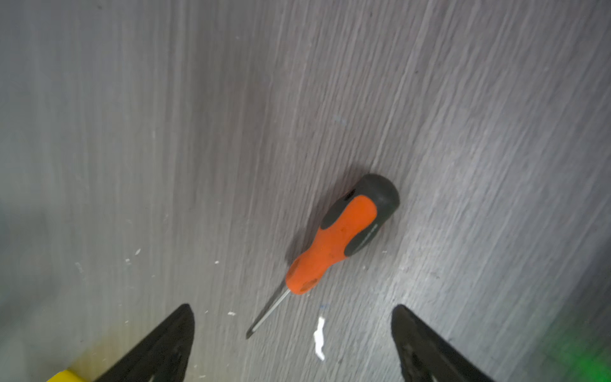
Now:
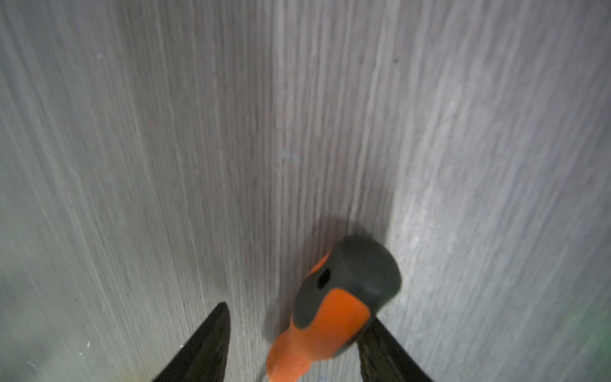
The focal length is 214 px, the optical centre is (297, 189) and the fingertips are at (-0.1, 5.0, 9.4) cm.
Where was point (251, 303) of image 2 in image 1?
[284, 229]
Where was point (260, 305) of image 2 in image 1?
[290, 232]
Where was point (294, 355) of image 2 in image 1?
[314, 256]
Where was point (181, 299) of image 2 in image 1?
[231, 218]
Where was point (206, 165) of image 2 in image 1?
[283, 117]
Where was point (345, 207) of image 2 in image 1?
[369, 161]
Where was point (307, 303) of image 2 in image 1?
[334, 210]
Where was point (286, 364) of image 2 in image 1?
[305, 268]
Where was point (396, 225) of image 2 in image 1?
[400, 178]
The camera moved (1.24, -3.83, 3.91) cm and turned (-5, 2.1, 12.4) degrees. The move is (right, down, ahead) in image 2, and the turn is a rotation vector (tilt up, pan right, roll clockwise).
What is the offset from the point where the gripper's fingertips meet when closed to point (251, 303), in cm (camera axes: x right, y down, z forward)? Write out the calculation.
Same point in image 1: (284, 229)
Lens distortion: small
With the camera's turn undone = (284, 229) rotated by (5, -2.1, -12.4) degrees = (283, 213)
Disparity in y = 213 - 303 = -90 px
Pixels from centre = 213 - 189 = 24 px
Depth = (focal length · move down - pixels from centre · move ahead) / disparity = (214 · (-3.83) - 24 · 3.91) / (-90) = (-819.62 - 93.84) / (-90) = -913.46 / (-90) = 10.1 cm
Right of the camera ≈ -2.2 cm
Down from the camera ≈ 5.0 cm
Offset = (right, down, depth) - fingertips = (-2.2, 5.0, 10.1) - (-0.1, 5.0, 9.4) = (-2.1, 0.0, 0.7) cm
Between the fingers? maybe
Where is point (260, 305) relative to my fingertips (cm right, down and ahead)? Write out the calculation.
Same point in image 1: (290, 232)
Lens distortion: small
With the camera's turn undone = (290, 232) rotated by (5, -2.1, -12.4) degrees = (290, 214)
Disparity in y = 214 - 305 = -91 px
Pixels from centre = 214 - 189 = 25 px
Depth = (focal length · move down - pixels from centre · move ahead) / disparity = (214 · (-3.83) - 25 · 3.91) / (-91) = (-819.62 - 97.75) / (-91) = -917.37 / (-91) = 10.1 cm
Right of the camera ≈ -1.8 cm
Down from the camera ≈ 5.1 cm
Offset = (right, down, depth) - fingertips = (-1.8, 5.1, 10.1) - (-0.1, 5.0, 9.4) = (-1.7, 0.1, 0.7) cm
Between the fingers? maybe
